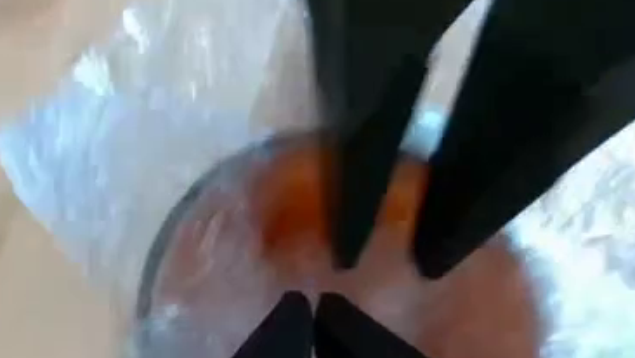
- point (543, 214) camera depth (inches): 9.8
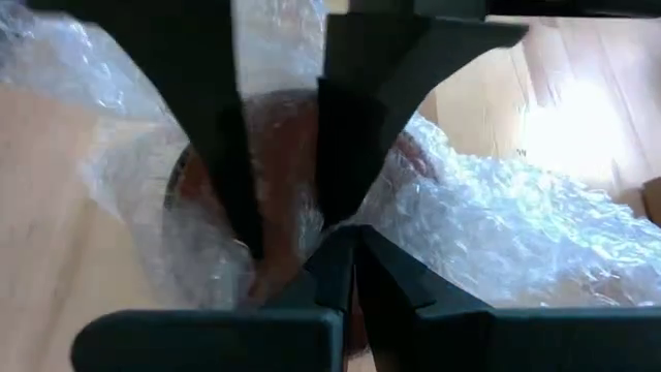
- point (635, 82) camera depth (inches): 11.4
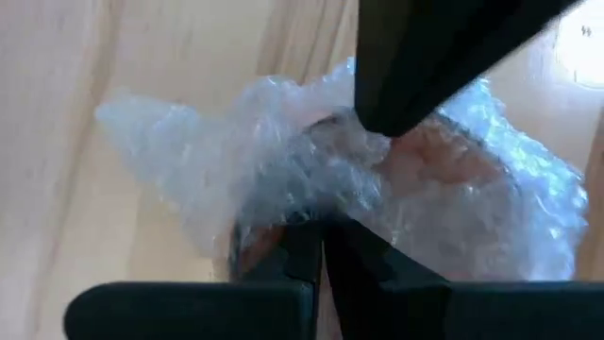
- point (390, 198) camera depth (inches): 3.9
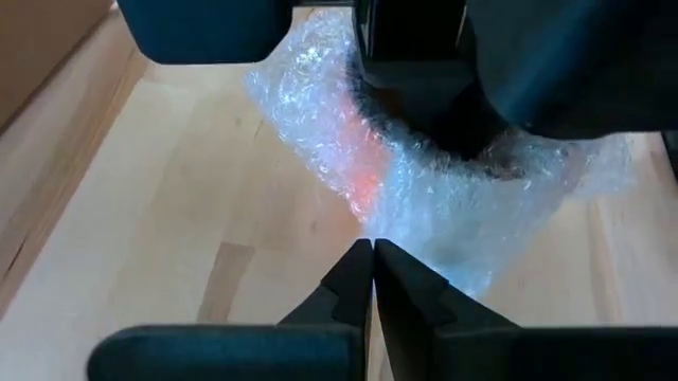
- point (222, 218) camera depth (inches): 7.9
